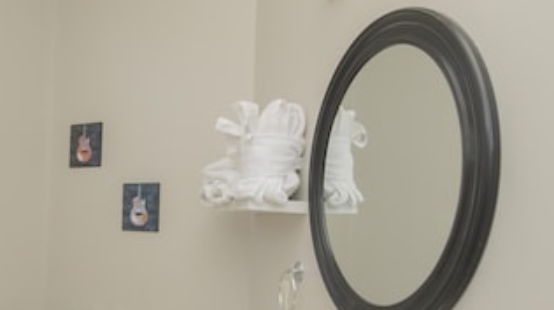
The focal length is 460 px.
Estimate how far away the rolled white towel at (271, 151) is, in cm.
146.7
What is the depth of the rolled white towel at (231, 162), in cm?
158.7
